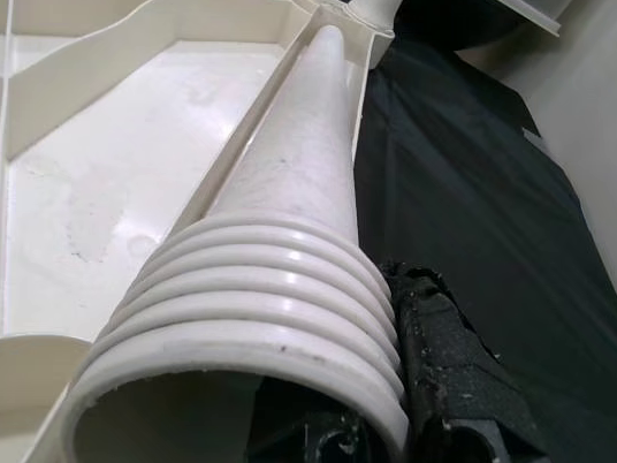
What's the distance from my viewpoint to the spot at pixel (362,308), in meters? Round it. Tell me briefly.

It's roughly 0.07 metres from the lens.

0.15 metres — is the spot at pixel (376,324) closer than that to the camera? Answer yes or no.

yes

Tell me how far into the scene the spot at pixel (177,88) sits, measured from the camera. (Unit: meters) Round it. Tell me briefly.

0.24 metres.

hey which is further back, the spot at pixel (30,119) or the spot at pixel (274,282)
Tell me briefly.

My answer is the spot at pixel (30,119).

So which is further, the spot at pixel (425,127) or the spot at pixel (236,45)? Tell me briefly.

The spot at pixel (425,127) is further away.

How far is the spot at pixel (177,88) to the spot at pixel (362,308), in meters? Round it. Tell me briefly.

Approximately 0.20 metres.

